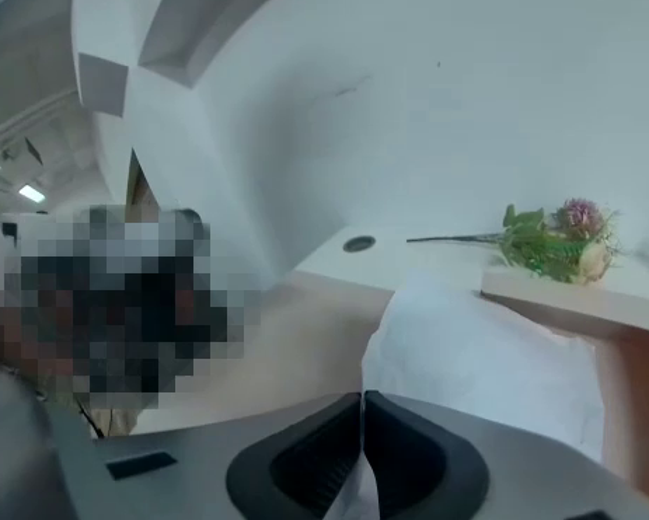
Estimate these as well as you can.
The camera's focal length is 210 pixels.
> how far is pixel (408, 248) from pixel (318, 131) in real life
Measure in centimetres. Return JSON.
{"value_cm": 32.5}
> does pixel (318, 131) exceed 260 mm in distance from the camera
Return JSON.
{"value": true}
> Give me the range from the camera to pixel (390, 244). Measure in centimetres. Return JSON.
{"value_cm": 38.7}
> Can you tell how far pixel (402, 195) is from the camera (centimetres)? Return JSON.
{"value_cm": 40.8}
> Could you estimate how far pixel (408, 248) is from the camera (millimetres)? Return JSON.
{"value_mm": 354}
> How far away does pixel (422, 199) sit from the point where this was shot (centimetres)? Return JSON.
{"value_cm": 38.5}
